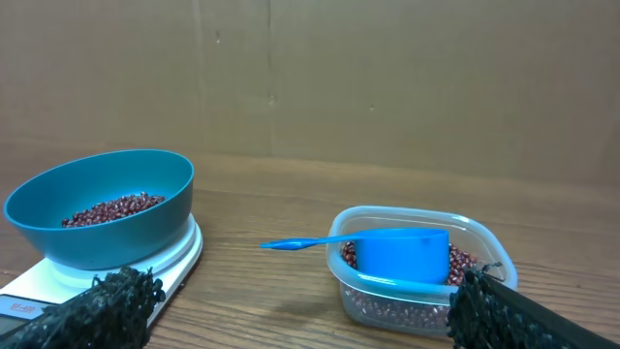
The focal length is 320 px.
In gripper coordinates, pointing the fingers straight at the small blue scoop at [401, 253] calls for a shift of 76 mm right and 95 mm down.
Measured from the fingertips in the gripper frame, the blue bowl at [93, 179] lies 261 mm left, 93 mm down and 266 mm forward.
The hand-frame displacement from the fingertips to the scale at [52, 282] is 248 mm left, 151 mm down and 157 mm forward.
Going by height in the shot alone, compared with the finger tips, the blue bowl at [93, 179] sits higher.
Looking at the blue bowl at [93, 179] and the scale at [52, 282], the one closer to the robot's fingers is the scale.
